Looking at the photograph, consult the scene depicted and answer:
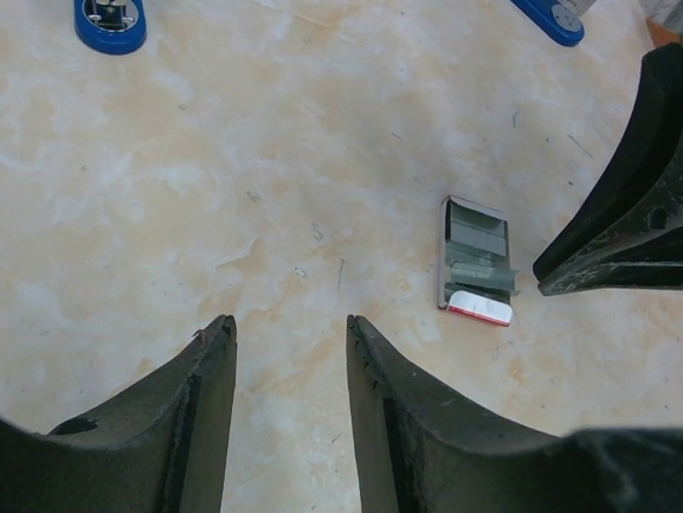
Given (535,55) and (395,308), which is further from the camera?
(535,55)

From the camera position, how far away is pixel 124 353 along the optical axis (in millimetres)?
208

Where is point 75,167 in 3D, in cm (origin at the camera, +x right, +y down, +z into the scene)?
(-12.7, -4.2, 23.1)

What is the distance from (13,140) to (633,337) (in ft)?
1.189

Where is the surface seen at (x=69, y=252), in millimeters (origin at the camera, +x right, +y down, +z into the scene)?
(-121, -2, 215)

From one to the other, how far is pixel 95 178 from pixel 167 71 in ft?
0.258

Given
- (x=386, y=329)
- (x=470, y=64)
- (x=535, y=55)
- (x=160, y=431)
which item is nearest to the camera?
(x=160, y=431)

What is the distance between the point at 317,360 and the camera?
242 millimetres

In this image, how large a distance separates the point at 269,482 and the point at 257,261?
0.101 metres

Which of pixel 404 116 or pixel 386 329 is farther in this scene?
pixel 404 116

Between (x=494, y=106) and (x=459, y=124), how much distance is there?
39 mm

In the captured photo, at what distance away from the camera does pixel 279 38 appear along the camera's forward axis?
314 mm

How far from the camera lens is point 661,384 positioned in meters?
0.322

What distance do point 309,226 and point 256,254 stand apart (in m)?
0.034

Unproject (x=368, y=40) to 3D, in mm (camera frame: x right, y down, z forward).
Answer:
(17, -143, 344)

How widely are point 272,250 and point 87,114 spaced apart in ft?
0.378

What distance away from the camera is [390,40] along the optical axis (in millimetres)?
353

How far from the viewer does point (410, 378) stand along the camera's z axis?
9.9 cm

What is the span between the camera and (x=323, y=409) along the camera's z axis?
23.3cm

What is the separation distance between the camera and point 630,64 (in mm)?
458

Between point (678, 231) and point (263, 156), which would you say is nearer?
point (678, 231)

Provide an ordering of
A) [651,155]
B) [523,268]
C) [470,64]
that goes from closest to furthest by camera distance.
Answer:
[651,155], [523,268], [470,64]

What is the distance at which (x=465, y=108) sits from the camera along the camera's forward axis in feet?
1.161
